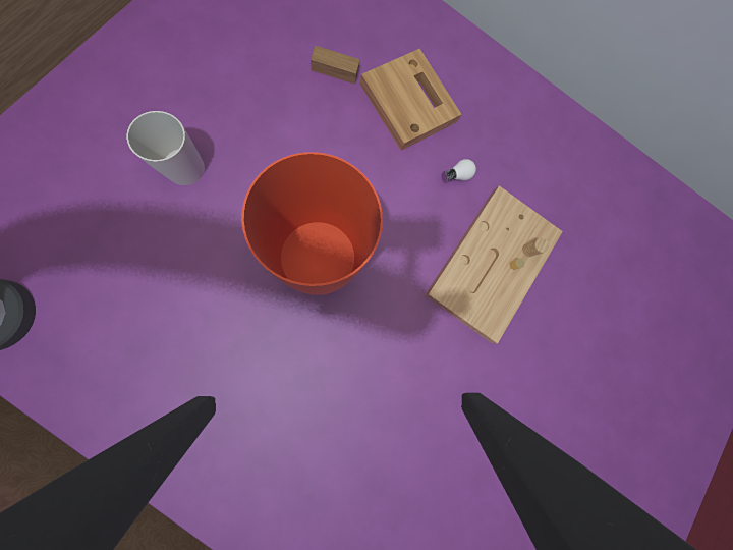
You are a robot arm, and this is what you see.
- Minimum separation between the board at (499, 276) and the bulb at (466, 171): 0.041 metres
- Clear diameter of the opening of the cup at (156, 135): 0.061 metres
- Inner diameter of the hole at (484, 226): 0.016 metres
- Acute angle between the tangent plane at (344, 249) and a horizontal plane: 0 degrees
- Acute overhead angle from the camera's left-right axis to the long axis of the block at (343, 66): 13 degrees
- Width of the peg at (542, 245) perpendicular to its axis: 0.021 metres
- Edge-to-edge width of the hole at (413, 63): 0.014 metres
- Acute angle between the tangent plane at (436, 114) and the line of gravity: 90 degrees
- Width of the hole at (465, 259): 0.015 metres
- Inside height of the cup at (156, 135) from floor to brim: 0.073 metres
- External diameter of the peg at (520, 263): 0.014 metres
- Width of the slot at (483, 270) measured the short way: 0.016 metres
